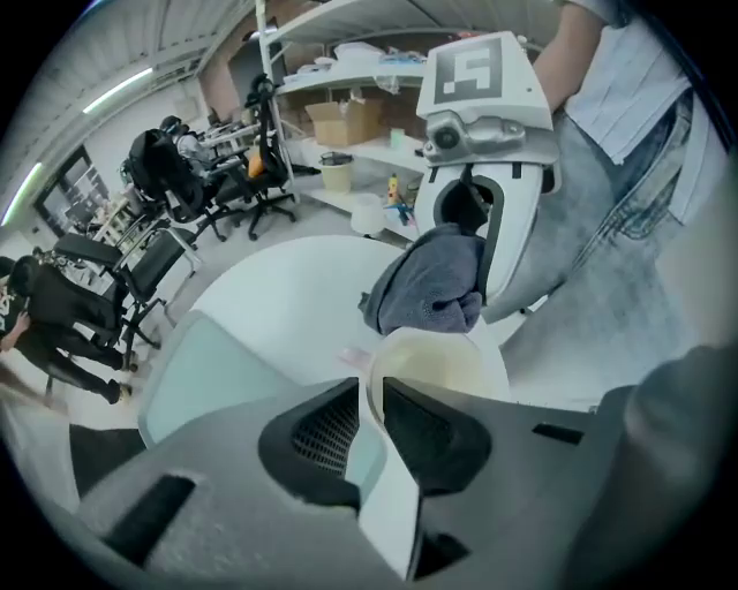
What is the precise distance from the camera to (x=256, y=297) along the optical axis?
0.228 metres

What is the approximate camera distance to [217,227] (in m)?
1.363

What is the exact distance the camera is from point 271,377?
0.578 ft

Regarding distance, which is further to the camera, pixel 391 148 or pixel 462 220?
pixel 391 148

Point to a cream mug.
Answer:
(444, 360)

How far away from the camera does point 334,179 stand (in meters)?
1.146

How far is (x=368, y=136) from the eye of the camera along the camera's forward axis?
796mm

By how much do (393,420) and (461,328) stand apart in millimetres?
68

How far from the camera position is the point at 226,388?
16.4 cm

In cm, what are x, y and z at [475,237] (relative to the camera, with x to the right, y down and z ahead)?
(7.4, -3.9, 10.8)

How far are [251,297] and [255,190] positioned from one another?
127.7 centimetres

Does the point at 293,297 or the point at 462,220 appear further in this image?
the point at 293,297

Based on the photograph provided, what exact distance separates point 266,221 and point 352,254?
5.068 feet

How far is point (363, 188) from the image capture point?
4.237 feet

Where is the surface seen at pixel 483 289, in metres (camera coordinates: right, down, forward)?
(0.072, -0.003, 0.099)

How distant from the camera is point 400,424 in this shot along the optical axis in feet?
0.278

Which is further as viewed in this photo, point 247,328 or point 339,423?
point 247,328

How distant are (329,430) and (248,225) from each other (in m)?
1.833
